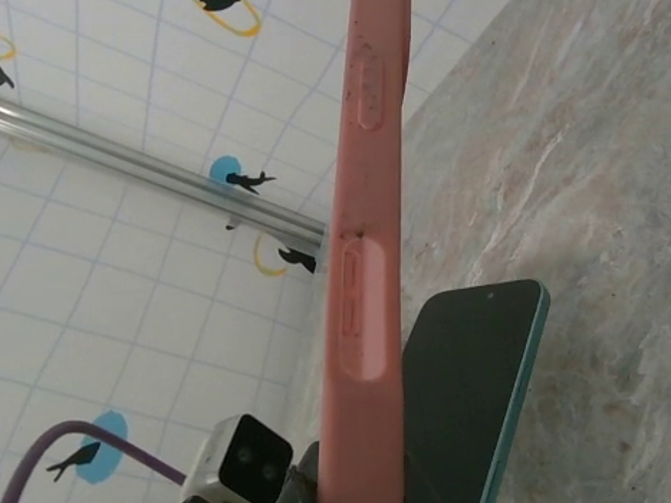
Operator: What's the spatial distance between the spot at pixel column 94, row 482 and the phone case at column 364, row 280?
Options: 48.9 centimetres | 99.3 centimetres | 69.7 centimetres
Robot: 69.7 centimetres
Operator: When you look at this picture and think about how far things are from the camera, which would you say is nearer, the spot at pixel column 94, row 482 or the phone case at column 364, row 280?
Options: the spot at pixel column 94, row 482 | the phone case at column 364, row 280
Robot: the phone case at column 364, row 280
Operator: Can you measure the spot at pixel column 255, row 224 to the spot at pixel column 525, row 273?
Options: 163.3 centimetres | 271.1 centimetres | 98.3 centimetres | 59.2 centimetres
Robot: 59.2 centimetres
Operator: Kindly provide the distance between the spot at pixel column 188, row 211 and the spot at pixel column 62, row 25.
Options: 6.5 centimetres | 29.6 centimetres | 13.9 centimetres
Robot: 29.6 centimetres
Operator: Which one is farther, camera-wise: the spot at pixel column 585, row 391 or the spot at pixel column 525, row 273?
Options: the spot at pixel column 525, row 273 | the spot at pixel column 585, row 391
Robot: the spot at pixel column 525, row 273
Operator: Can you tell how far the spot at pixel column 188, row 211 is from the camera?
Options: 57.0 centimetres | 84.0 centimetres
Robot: 84.0 centimetres
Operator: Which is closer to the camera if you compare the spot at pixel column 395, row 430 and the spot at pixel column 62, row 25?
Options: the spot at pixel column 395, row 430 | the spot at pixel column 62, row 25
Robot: the spot at pixel column 395, row 430
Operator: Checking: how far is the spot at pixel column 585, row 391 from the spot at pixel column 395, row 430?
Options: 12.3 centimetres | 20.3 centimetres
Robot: 20.3 centimetres
